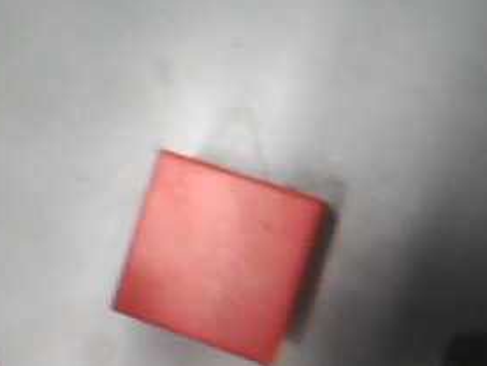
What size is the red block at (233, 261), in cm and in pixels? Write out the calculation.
Actual span: about 3.5 cm
Opposite edges: (136, 229), (299, 283)
Span in the image = sqrt((299 - 136)^2 + (283 - 229)^2) = 172 px
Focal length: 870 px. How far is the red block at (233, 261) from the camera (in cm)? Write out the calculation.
Distance = focal length * actual span / span in the image = 870 * 3.5 / 172 = 17.7 cm
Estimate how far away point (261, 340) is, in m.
0.174
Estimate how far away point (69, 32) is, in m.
0.232
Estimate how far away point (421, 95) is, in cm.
21.2
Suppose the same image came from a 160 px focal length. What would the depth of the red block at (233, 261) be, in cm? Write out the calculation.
Distance = focal length * actual span / span in the image = 160 * 3.5 / 172 = 3.3 cm
